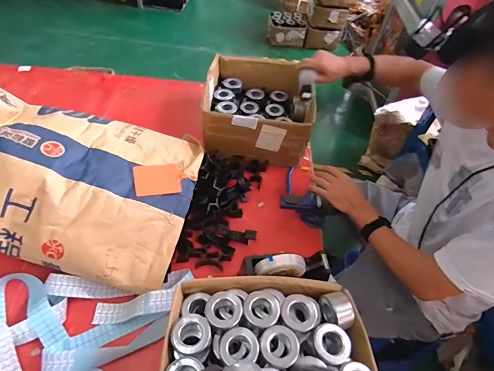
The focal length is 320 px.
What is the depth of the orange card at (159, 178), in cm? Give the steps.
Edges: (133, 182), (186, 177)
Actual span ≈ 12.5 cm
Apparent span = sqrt((186 - 133)^2 + (182 - 177)^2) = 53 px
Depth = focal length * actual span / apparent span = 320 * 12.5 / 53 = 75.5 cm
